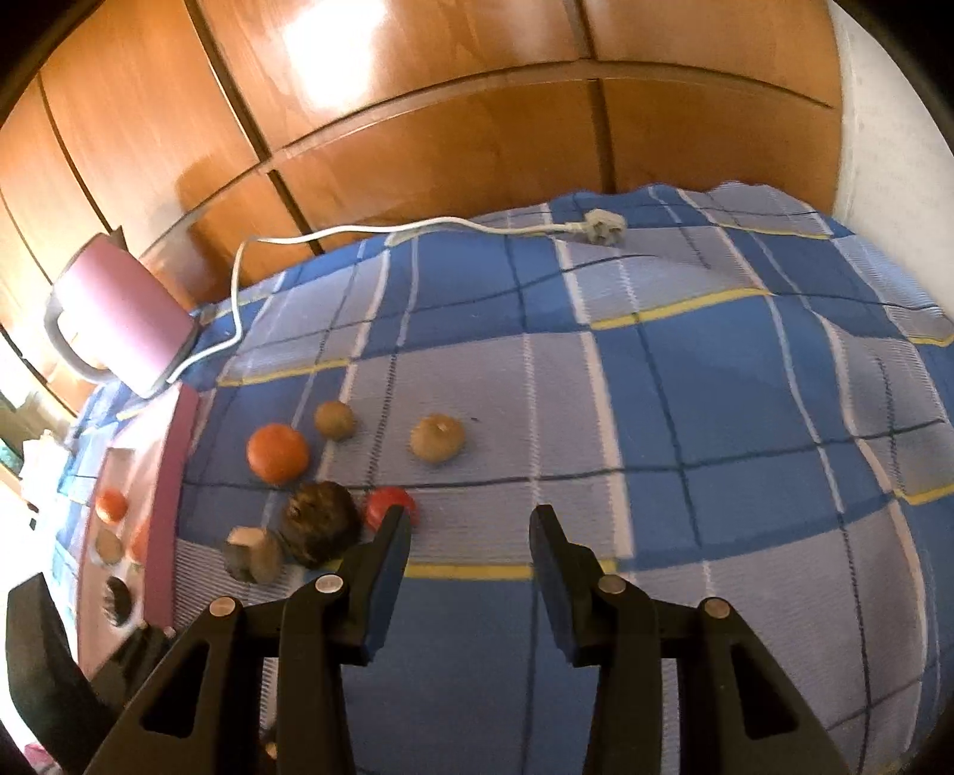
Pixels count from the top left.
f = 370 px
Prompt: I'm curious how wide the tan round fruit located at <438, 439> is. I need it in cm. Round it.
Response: The real width of the tan round fruit located at <438, 439> is roughly 3 cm.

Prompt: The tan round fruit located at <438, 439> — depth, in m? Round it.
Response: The z-distance from the camera to the tan round fruit located at <438, 439> is 0.19 m.

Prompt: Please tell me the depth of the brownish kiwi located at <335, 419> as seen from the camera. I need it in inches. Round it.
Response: The brownish kiwi located at <335, 419> lies at roughly 9 in from the camera.

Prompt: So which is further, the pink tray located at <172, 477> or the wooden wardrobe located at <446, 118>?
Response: Between the pink tray located at <172, 477> and the wooden wardrobe located at <446, 118>, the greater distance from the camera belongs to the wooden wardrobe.

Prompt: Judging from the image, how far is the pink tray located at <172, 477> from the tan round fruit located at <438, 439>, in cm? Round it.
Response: The tan round fruit located at <438, 439> lies at a distance from the pink tray located at <172, 477> of about 24 cm.

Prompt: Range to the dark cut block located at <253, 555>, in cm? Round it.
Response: The camera sees the dark cut block located at <253, 555> at a depth of 16 cm.

